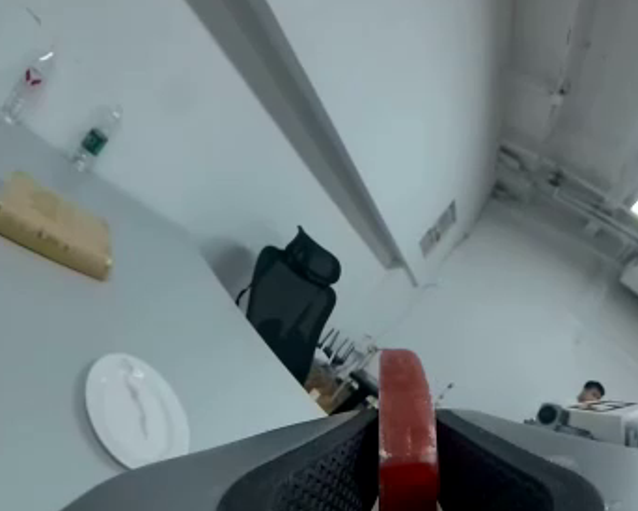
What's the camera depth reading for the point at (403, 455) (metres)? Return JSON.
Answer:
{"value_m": 0.07}
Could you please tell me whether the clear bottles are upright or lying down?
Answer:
Standing upright
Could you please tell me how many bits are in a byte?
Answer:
Eight bits
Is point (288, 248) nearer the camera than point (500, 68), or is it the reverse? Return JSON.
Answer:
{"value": "point (288, 248)"}
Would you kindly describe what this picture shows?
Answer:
A tilted view from a gripper holding a red object shows a pale table with a white plate, a tan block-like item and clear bottles, with a black office chair and a person in the background of a white room.
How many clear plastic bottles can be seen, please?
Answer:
There are two clear plastic bottles.
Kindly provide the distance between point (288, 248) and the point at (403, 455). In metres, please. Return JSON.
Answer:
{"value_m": 1.13}
